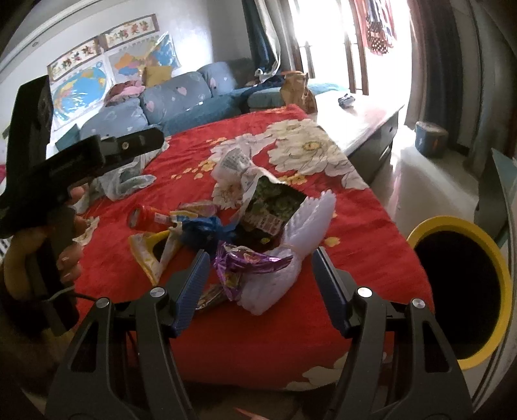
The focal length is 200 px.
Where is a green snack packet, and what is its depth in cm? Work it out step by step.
Position in the image: (273, 203)
Endpoints: (246, 207), (284, 225)
Apparent size = √((284 − 246)² + (225 − 207)²) = 42 px
Actual size ≈ 4.4 cm
Distance = focal length × actual size ÷ apparent size = 200 × 4.4 ÷ 42 = 21.0 cm
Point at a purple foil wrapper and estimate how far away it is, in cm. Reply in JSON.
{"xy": [232, 261], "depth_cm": 15.3}
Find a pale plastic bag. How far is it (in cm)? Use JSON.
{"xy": [306, 229], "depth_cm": 19.4}
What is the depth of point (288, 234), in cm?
20.0
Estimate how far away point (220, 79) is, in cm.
247.0
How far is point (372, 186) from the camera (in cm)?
111.0
